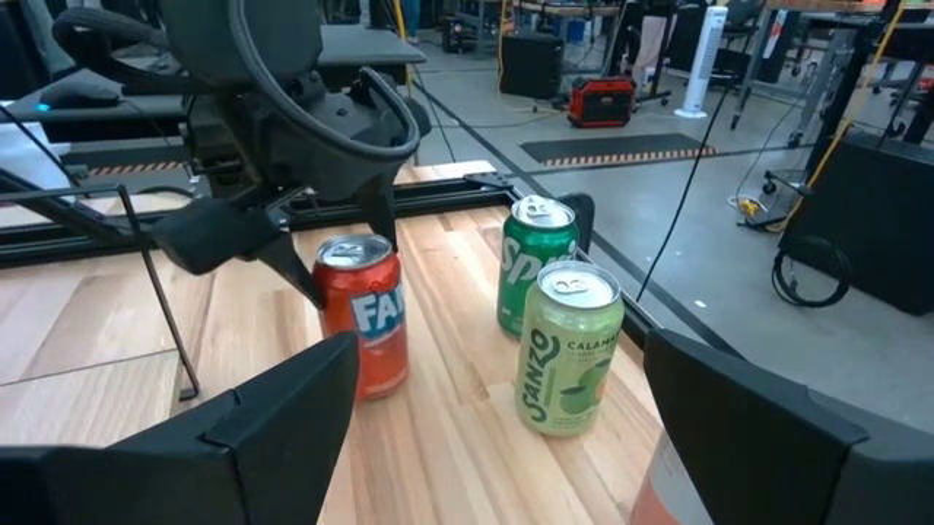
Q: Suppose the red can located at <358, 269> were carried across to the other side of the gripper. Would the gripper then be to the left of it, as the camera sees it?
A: yes
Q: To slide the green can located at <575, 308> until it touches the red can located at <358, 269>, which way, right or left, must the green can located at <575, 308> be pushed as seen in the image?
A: left
